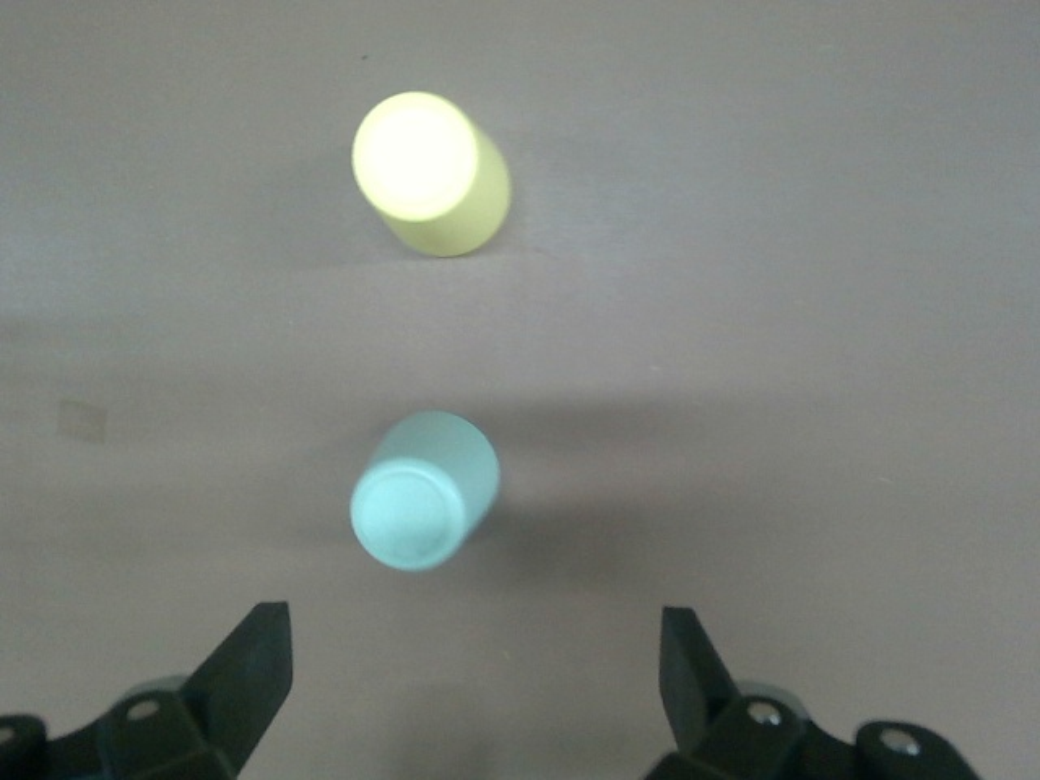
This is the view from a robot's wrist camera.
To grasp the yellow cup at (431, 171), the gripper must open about 5.9 cm.
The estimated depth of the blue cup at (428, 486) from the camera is 29.4 cm.
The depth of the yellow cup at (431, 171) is 27.8 cm.
